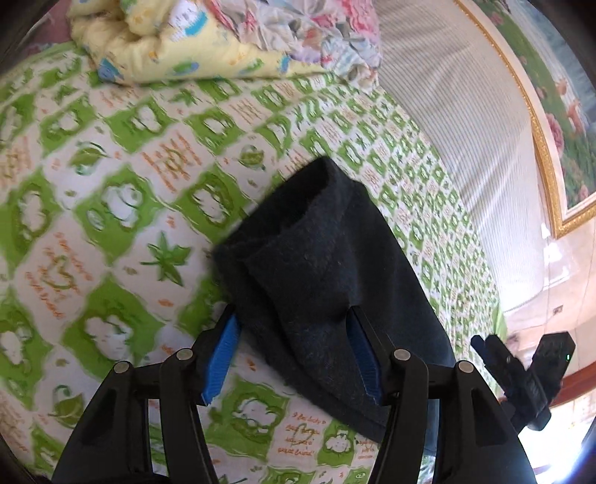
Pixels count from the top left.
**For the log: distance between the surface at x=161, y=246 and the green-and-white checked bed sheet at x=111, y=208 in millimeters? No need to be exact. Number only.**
39

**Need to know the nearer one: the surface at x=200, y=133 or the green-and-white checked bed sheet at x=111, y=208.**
green-and-white checked bed sheet at x=111, y=208

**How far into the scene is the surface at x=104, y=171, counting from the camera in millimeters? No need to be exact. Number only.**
98

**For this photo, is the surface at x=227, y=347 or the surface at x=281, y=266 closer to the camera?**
surface at x=227, y=347

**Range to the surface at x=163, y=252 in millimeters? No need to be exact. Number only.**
114

